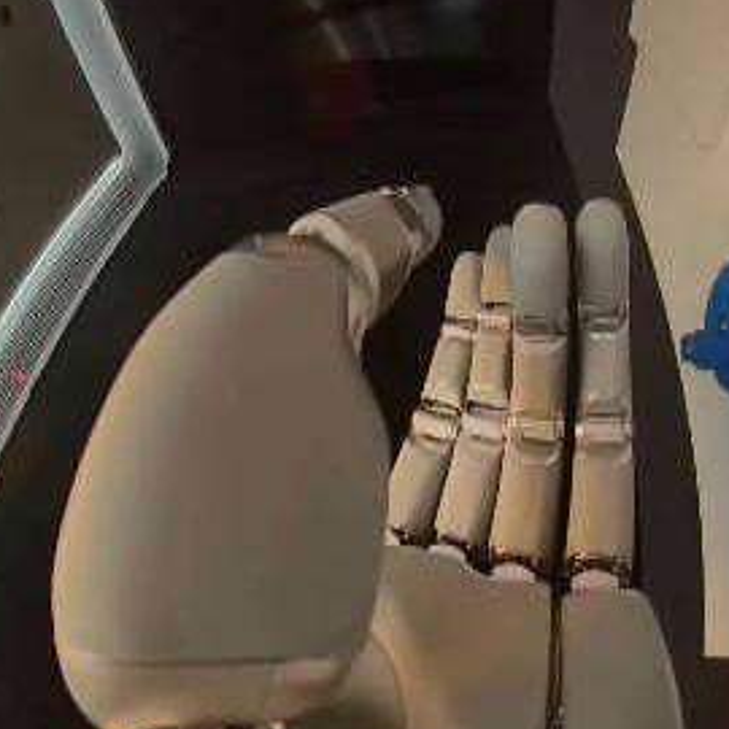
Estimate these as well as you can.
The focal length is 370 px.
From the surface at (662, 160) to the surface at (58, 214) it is 1.534 meters.
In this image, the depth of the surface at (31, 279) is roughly 0.920 meters.
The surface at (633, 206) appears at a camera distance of 0.288 meters.
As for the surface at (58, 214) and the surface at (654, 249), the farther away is the surface at (58, 214).
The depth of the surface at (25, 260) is 0.909 meters.
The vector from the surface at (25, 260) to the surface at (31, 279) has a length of 0.060 meters.
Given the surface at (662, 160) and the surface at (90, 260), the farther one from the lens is the surface at (90, 260).
